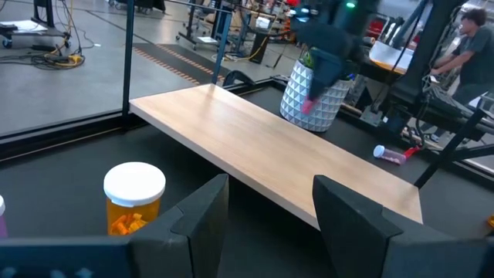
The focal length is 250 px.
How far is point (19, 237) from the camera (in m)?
0.219
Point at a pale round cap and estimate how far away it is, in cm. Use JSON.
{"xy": [134, 181], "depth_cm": 19.1}
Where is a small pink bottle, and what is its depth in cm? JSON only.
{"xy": [383, 154], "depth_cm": 56.9}
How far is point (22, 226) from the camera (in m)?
0.229
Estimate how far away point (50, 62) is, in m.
1.850
